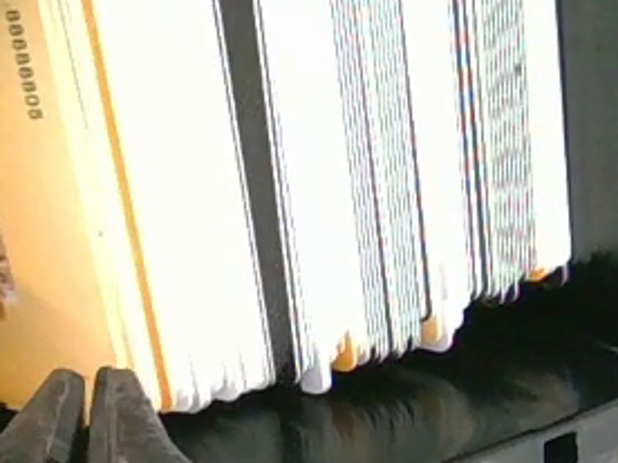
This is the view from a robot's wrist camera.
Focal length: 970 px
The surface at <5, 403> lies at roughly 17.7 cm from the camera.
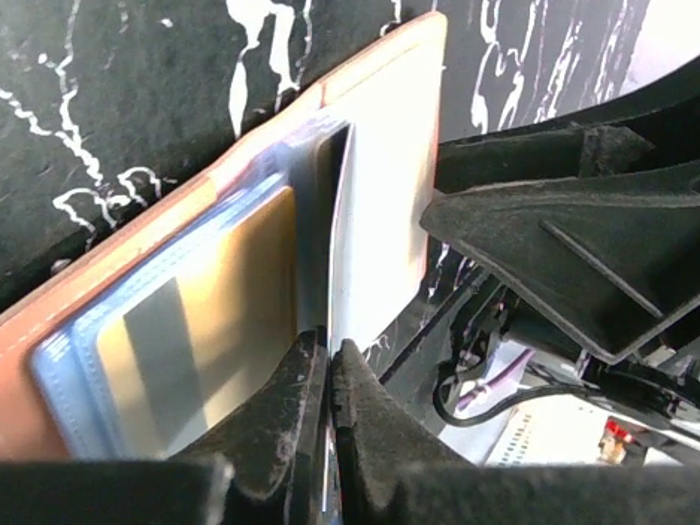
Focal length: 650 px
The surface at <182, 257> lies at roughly 12.0 cm from the camera.
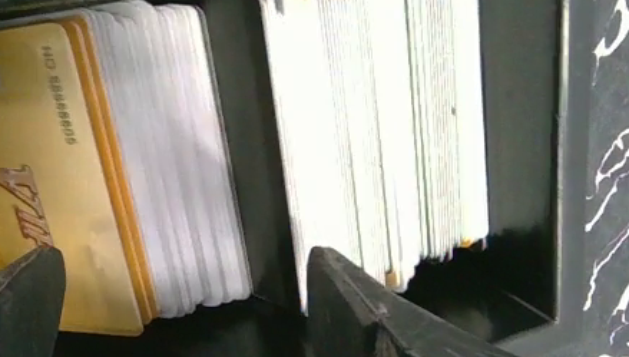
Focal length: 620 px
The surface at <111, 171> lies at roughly 14.9 cm from the camera.
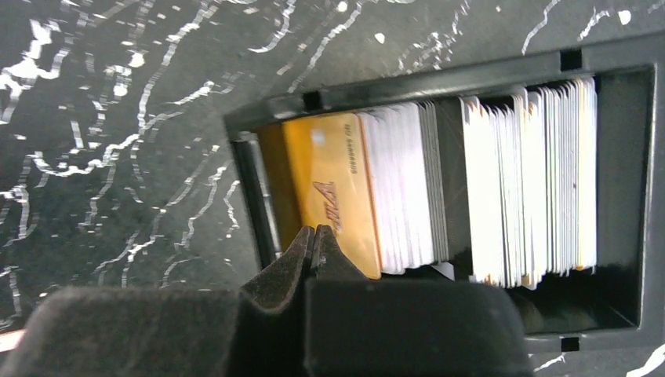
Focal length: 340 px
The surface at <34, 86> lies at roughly 21.6 cm from the camera.
